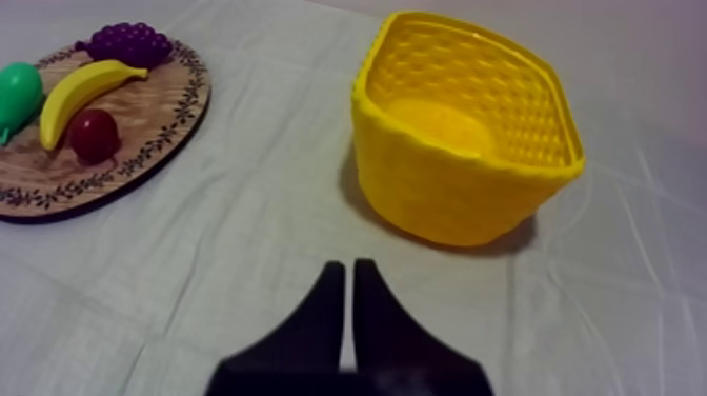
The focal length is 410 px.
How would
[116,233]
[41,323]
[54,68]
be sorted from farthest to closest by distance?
[54,68]
[116,233]
[41,323]

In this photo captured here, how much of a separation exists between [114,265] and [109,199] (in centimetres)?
6.7

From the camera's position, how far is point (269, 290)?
0.277 m

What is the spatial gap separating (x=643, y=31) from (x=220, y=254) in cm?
67.3

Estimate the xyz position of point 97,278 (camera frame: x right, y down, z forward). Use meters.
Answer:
(-0.197, 0.058, 0.250)

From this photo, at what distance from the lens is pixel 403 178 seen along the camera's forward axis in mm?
279

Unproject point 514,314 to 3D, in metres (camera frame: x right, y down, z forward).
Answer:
(0.119, 0.091, 0.300)

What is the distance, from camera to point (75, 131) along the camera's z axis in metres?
0.290

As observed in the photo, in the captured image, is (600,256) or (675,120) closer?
(600,256)

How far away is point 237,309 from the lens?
0.863 feet

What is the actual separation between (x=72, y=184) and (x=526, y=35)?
626 millimetres

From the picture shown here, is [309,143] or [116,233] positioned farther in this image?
[309,143]

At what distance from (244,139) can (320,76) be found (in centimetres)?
13.8

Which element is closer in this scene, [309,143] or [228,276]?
[228,276]

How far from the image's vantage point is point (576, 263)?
1.136 feet

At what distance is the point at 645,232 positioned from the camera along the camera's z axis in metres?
0.398

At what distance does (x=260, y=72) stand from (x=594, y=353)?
0.447 metres

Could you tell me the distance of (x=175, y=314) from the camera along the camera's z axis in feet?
0.819

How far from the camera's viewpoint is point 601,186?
0.431m

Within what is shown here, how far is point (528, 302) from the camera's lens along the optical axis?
1.016 ft

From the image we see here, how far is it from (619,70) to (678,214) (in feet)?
0.872

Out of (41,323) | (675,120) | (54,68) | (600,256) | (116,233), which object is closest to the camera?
(41,323)

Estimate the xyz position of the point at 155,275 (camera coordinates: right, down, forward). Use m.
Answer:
(-0.152, 0.055, 0.264)
